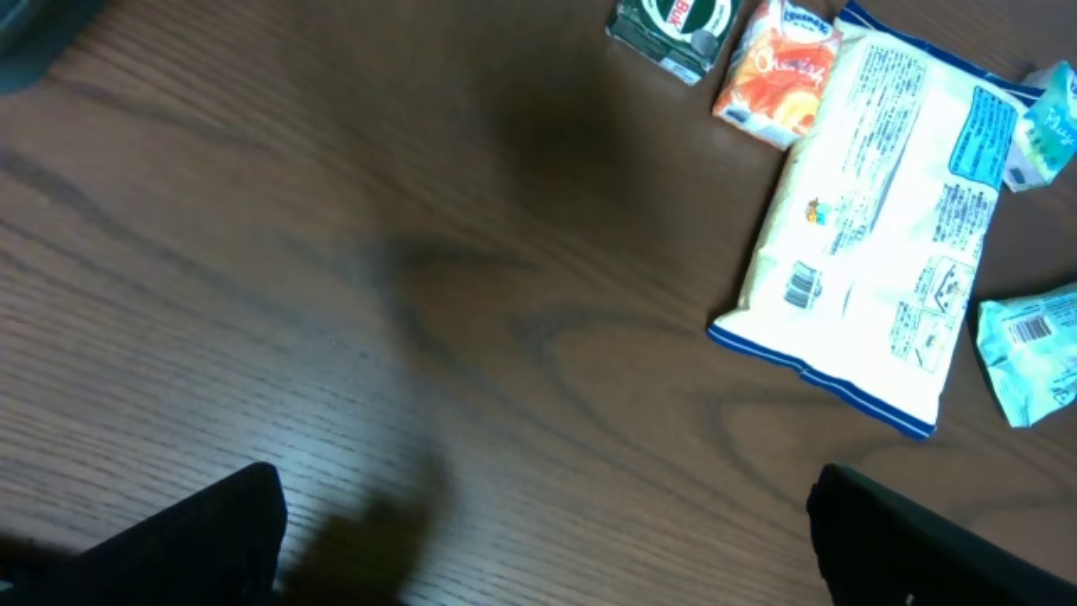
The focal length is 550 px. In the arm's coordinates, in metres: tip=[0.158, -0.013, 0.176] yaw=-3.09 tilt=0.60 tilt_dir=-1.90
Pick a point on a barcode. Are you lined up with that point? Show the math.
Barcode: pixel (805, 276)
Going straight down, the gripper lands at: (447, 404)
Offset right in the picture ≈ 0.188 m
Offset up in the picture ≈ 0.068 m
Picture right, in the arm's axes = (cos(yaw), sin(yaw)) = (cos(-3.09), sin(-3.09)) = (-0.999, -0.052)
Picture up, in the arm's axes = (-sin(yaw), cos(yaw)) = (0.052, -0.999)
Move = offset right * picture right + offset up * picture up = 0.188 * (-0.999, -0.052) + 0.068 * (0.052, -0.999) = (-0.184, -0.078) m
Goal = tip + move = (0.158, -0.013) + (-0.184, -0.078) = (-0.026, -0.091) m
Length of the move = sqrt((-0.184)^2 + (-0.078)^2) = 0.200 m
Lined up (within 0.02 m)? 0.200 >= 0.02, so no
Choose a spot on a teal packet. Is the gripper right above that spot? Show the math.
Teal packet: pixel (1027, 339)
Going straight down, the gripper lands at: (447, 404)
Offset right in the picture ≈ 0.369 m
Offset up in the picture ≈ 0.038 m
Picture right, in the arm's axes = (cos(yaw), sin(yaw)) = (cos(-3.09), sin(-3.09)) = (-0.999, -0.052)
Picture up, in the arm's axes = (-sin(yaw), cos(yaw)) = (0.052, -0.999)
Move = offset right * picture right + offset up * picture up = 0.369 * (-0.999, -0.052) + 0.038 * (0.052, -0.999) = (-0.367, -0.057) m
Goal = tip + move = (0.158, -0.013) + (-0.367, -0.057) = (-0.209, -0.070) m
Length of the move = sqrt((-0.367)^2 + (-0.057)^2) = 0.371 m
Lined up (within 0.02 m)? 0.371 >= 0.02, so no
